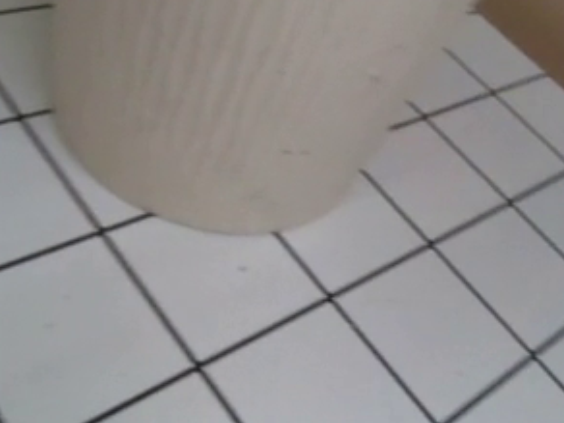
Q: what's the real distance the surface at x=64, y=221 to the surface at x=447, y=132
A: 32.4 cm
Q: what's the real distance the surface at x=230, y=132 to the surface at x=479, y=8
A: 53.8 cm
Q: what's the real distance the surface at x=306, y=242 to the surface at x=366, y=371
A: 9.5 cm
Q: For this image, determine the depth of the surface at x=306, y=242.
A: 48.9 cm
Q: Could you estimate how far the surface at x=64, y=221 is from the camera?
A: 44.0 cm
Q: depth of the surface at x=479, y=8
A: 84.2 cm
